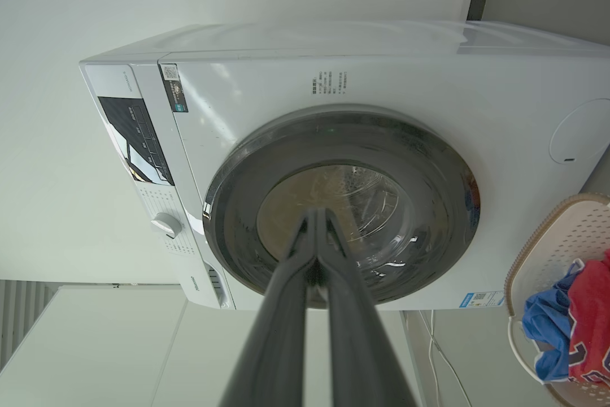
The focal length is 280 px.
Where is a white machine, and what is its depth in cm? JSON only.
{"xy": [452, 153], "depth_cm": 39.5}
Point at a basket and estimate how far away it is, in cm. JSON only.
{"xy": [592, 221], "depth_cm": 41.8}
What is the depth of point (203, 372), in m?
1.286
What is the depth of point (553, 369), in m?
0.402
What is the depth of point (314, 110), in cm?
38.1
